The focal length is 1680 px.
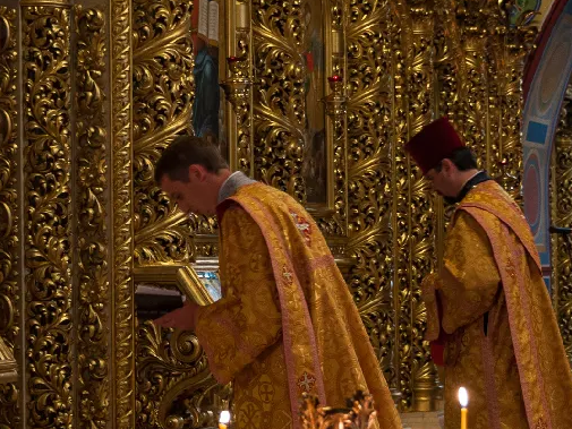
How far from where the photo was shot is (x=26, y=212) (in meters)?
7.38

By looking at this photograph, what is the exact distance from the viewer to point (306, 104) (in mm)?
10231

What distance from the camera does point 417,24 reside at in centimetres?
1186

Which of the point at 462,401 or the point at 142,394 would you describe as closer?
the point at 462,401

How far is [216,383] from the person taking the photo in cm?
767

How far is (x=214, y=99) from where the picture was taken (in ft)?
28.3

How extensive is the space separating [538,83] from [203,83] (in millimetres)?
7374

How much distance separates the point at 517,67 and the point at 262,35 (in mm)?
5103

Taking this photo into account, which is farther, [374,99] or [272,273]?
[374,99]

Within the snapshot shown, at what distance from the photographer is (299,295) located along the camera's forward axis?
537cm

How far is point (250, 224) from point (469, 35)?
8.00 meters

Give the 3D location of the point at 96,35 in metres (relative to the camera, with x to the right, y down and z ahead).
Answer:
(-0.84, -0.79, 7.45)

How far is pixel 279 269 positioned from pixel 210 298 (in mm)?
2228

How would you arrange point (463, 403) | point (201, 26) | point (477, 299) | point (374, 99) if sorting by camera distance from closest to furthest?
point (463, 403), point (477, 299), point (201, 26), point (374, 99)

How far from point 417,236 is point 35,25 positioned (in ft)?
16.5

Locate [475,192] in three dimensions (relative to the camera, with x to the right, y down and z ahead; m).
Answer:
(0.77, -0.09, 6.90)

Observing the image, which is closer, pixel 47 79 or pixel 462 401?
pixel 462 401

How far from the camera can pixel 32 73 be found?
737 centimetres

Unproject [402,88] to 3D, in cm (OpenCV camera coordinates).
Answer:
(80, -87, 1164)

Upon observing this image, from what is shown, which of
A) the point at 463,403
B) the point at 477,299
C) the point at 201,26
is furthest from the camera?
the point at 201,26

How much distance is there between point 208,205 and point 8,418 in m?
2.44

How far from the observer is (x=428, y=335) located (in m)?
6.99

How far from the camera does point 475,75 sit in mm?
13179
